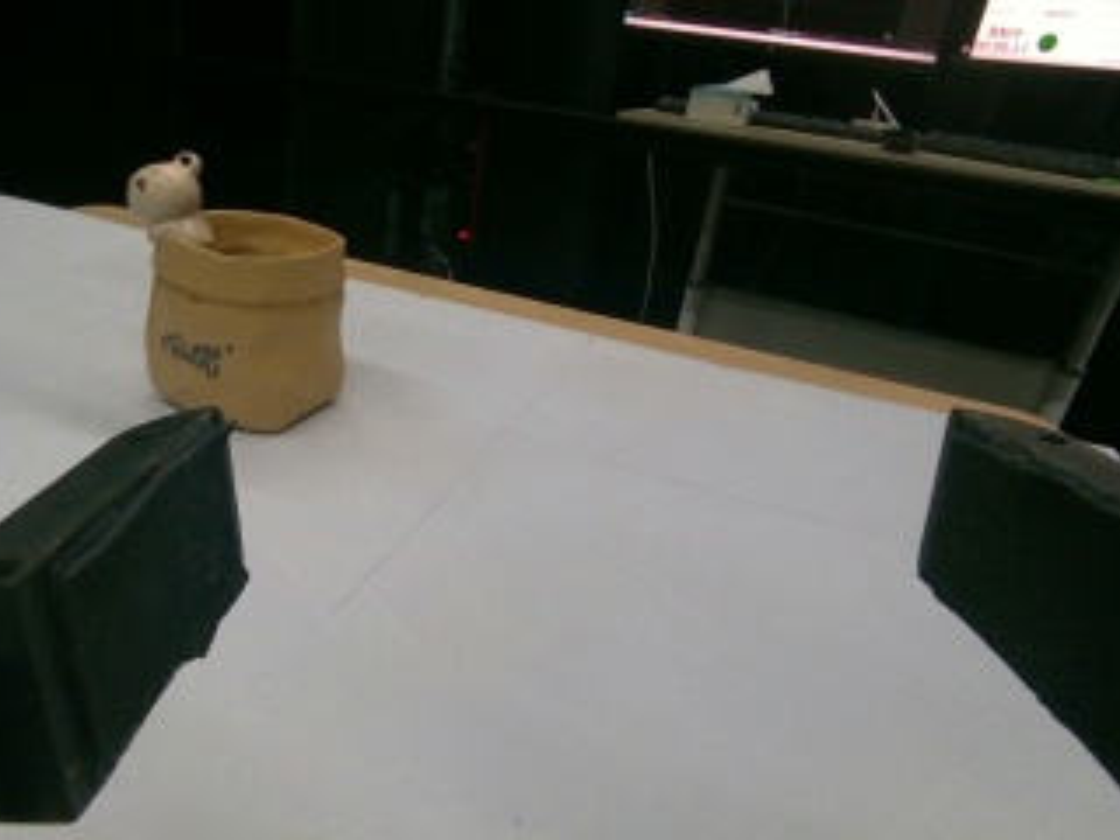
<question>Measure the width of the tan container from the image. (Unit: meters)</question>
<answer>0.077</answer>
